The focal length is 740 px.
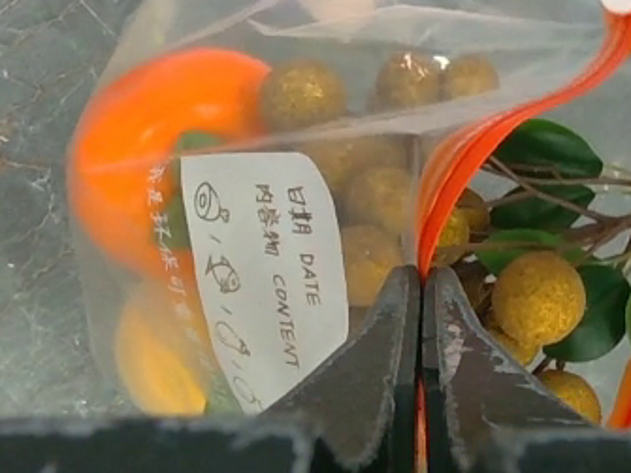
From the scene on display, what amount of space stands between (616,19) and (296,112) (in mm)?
98

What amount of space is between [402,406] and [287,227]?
0.345 feet

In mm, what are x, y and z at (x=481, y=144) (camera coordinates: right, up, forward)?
(33, 18, 143)

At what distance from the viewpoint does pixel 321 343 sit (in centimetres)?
18.0

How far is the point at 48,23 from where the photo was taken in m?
0.366

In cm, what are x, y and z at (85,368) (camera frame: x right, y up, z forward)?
(-10.4, -6.0, 36.3)

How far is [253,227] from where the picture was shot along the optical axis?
0.637ft

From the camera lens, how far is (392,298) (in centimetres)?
12.4

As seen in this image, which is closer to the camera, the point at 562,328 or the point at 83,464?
the point at 83,464

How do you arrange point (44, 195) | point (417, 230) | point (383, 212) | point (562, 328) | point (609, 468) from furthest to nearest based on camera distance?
point (44, 195) → point (562, 328) → point (383, 212) → point (417, 230) → point (609, 468)

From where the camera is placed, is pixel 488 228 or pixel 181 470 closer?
pixel 181 470

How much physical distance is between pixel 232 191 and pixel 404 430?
0.131 meters

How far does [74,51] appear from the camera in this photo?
0.369 m

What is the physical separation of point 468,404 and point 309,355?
4.09 inches

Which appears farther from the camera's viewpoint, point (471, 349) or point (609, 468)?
point (471, 349)

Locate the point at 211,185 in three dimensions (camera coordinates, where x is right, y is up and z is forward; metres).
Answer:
(-0.028, 0.014, 0.208)

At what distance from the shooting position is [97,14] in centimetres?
37.2

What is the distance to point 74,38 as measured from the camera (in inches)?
14.54

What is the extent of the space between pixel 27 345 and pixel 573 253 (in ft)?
0.827

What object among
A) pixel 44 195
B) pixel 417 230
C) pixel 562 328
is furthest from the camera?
pixel 44 195

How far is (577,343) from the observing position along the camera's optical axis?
8.47 inches

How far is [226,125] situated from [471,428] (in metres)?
0.180

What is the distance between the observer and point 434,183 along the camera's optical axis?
146 mm
